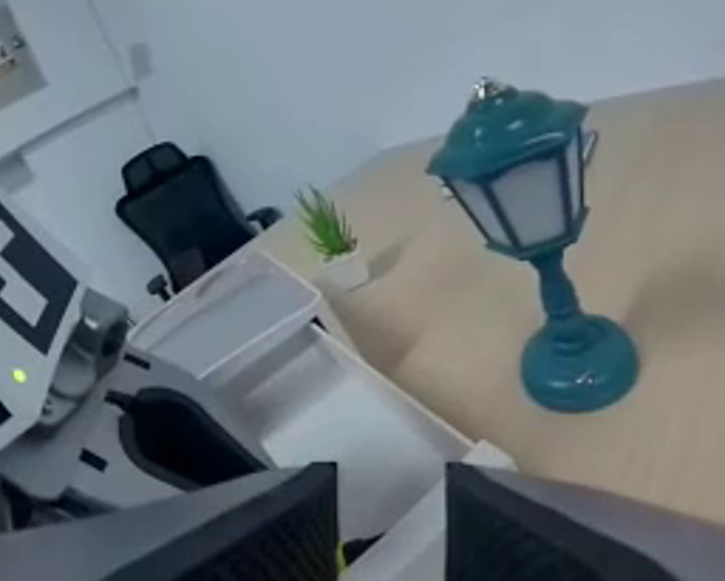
depth of the surface at (52, 262):
15.9 cm
depth to the surface at (298, 440):
31.5 cm
direct distance the surface at (380, 338)–the surface at (253, 505):
32.2 cm
measured depth of the surface at (196, 253):
209.2 cm
more distant of the surface at (137, 126) / the surface at (363, 157):
the surface at (137, 126)
the surface at (380, 338) camera depth:
40.7 cm
depth of the surface at (253, 505):
8.7 cm
direct distance the surface at (196, 253)–the surface at (52, 262):
206.5 cm
